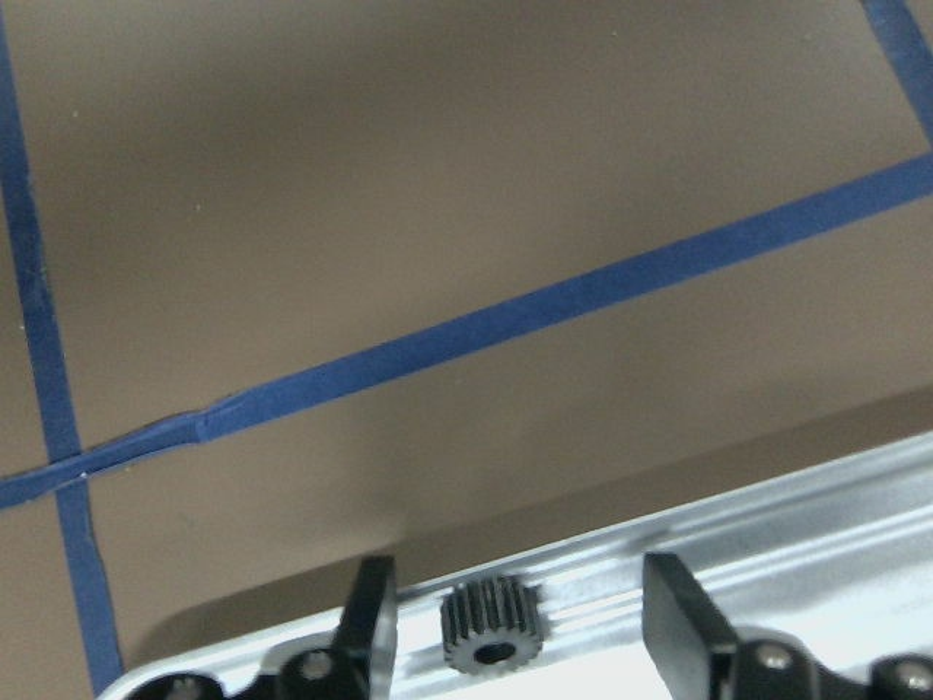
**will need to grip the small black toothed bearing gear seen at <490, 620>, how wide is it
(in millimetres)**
I'd estimate 21 millimetres.

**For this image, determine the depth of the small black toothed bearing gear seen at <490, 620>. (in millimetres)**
149 millimetres.

